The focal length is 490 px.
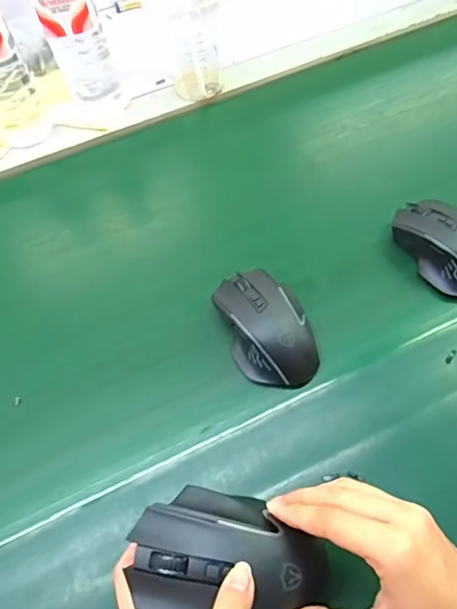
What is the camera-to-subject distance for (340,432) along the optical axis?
1.314 ft

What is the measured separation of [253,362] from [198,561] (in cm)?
17.6

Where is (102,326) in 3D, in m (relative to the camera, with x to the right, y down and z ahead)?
(-0.126, 0.022, 0.498)

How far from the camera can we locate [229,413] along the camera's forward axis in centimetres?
42.0

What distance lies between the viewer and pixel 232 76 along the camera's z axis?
646 mm

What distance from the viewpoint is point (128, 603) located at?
29.2 cm

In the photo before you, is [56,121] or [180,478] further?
[56,121]

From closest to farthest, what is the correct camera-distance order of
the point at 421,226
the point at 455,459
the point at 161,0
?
the point at 455,459 < the point at 421,226 < the point at 161,0

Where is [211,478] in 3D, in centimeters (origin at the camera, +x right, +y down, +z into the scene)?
(-1.3, 13.5, 38.9)

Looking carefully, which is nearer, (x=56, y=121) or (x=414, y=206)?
(x=414, y=206)

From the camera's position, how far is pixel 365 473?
0.380 metres

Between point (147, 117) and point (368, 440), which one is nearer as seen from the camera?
point (368, 440)

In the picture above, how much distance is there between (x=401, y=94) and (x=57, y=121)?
441 mm

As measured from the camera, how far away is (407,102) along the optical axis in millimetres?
604

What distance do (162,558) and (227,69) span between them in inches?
23.41

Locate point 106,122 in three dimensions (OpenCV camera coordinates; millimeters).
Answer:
(-157, -235, 628)

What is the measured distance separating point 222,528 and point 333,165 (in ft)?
1.483

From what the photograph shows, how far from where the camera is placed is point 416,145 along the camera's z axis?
59.7 centimetres

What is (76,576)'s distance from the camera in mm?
364

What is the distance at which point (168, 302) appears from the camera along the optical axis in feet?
1.623

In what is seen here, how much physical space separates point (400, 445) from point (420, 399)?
0.137ft

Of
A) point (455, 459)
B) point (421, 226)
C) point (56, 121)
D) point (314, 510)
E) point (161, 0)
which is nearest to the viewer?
point (314, 510)

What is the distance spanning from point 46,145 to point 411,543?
57.8cm
